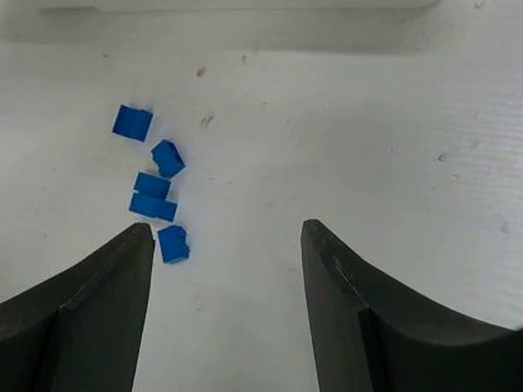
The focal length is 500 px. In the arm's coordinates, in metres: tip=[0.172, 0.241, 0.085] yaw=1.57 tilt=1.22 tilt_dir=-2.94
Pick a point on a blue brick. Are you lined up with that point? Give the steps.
Blue brick: pixel (175, 251)
Spot straight below the gripper: (308, 256)
Gap right in the picture ≈ -0.062 m
Gap up in the picture ≈ 0.005 m
Picture right, in the arm's axes = (cos(yaw), sin(yaw)) = (cos(1.57), sin(1.57)) = (0.001, 1.000)
Picture up, in the arm's axes = (-sin(yaw), cos(yaw)) = (-1.000, 0.001)
Move = gap right * picture right + gap up * picture up = -0.062 * (0.001, 1.000) + 0.005 * (-1.000, 0.001) = (-0.005, -0.062) m
Goal = tip + move = (0.172, 0.241) + (-0.005, -0.062) = (0.167, 0.179) m
Distance to move = sqrt((-0.005)^2 + (-0.062)^2) = 0.062 m
Lined up (within 0.02 m)? 0.062 >= 0.02, so no
